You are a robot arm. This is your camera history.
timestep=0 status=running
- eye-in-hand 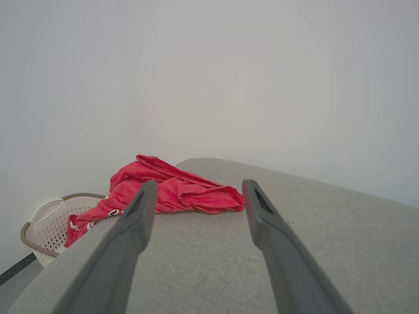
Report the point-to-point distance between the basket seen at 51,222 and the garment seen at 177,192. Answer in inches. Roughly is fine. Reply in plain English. Best guess: 20 in.
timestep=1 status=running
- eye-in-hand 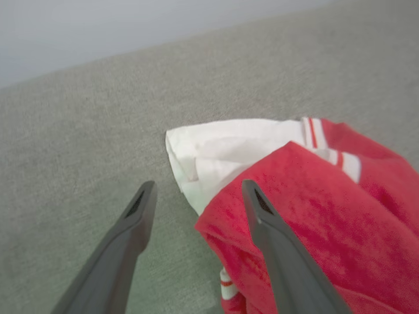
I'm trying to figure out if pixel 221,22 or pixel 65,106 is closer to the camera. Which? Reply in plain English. That's pixel 65,106.
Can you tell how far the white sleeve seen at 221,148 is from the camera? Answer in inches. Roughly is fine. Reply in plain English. 7 in.
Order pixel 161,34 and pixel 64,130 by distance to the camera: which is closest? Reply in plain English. Pixel 64,130 is closest.
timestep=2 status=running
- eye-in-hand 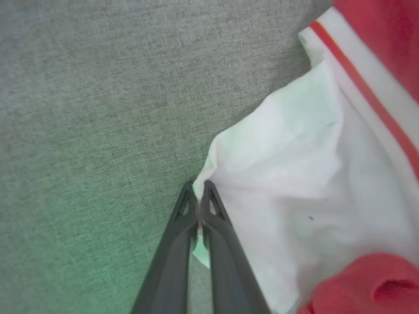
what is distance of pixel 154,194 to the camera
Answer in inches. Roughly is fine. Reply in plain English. Estimated at 4 in.
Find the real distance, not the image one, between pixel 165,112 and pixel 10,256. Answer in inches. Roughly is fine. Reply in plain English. The distance is about 4 in.
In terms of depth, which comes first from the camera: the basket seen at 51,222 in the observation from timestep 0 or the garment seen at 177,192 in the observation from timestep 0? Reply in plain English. The garment sits closer.
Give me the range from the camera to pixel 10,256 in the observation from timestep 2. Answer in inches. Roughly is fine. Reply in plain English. About 4 in from the camera.
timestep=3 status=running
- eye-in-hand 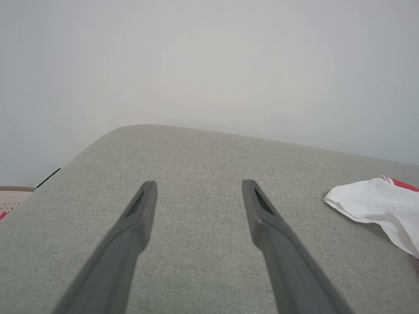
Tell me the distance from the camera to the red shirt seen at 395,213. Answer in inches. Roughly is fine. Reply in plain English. It's 10 in away.
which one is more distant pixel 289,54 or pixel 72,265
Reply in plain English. Pixel 289,54 is the farther one.
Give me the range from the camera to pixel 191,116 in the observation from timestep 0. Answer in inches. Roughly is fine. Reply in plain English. Depth: 28 in.
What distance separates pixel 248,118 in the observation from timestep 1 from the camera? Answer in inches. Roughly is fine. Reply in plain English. Roughly 8 in from the viewpoint.
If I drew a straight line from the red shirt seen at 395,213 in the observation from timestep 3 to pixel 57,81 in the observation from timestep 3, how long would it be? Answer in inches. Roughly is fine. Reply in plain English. Approximately 31 in.
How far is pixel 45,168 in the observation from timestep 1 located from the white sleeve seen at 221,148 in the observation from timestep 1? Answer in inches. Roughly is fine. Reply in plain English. About 5 in.
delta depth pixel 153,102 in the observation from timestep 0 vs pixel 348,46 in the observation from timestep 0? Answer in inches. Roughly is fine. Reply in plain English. 9 in behind.
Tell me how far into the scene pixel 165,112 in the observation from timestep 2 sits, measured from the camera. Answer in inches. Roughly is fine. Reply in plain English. The camera is 4 in from pixel 165,112 in the observation from timestep 2.
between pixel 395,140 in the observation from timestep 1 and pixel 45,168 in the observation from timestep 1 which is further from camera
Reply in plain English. It would be pixel 395,140 in the observation from timestep 1.
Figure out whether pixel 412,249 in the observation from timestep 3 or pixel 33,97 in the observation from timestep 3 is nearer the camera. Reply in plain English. Pretty sure it's pixel 412,249 in the observation from timestep 3.
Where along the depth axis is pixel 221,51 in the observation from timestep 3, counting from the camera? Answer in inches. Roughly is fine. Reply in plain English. 19 in from the camera.
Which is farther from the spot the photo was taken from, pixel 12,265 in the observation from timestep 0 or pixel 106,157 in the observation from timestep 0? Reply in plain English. It's pixel 106,157 in the observation from timestep 0.
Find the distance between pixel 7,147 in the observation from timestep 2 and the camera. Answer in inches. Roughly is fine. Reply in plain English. It's about 4 in away.
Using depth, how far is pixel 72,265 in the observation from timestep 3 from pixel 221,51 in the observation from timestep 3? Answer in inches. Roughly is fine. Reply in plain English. It comes to 19 in.
